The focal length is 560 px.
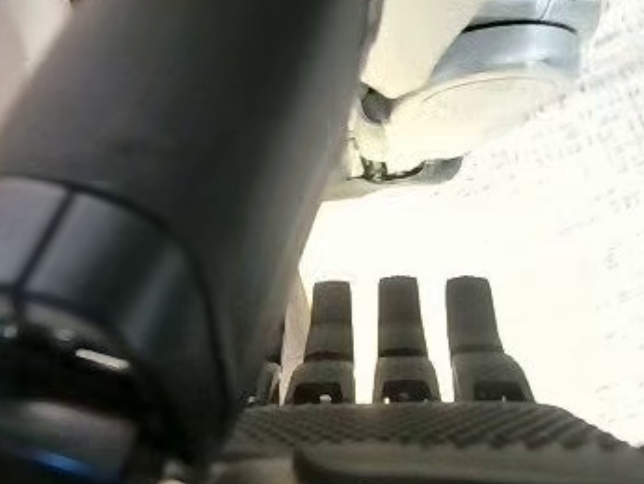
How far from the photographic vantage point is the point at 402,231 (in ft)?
1.878

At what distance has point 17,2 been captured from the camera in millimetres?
376

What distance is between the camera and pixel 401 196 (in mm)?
571

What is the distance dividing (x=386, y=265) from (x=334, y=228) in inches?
2.61

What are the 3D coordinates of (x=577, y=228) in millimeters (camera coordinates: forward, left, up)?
(550, -247, 13)

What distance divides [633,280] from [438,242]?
0.611ft

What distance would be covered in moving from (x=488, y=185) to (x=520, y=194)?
3.1cm

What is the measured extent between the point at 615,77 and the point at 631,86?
1.7 cm

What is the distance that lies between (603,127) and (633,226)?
98mm

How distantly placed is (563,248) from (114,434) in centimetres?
56.1

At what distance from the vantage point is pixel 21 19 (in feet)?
1.228

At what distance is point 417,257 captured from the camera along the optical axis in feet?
1.876

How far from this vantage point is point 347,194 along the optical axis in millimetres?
576

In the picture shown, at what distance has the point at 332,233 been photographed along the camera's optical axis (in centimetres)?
58.2

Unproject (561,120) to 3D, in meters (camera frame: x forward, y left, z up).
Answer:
(0.547, -0.228, 0.116)

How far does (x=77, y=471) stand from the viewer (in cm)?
5.0

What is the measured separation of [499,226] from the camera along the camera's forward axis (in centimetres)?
56.0

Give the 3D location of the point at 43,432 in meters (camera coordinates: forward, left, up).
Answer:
(0.052, 0.026, -0.018)
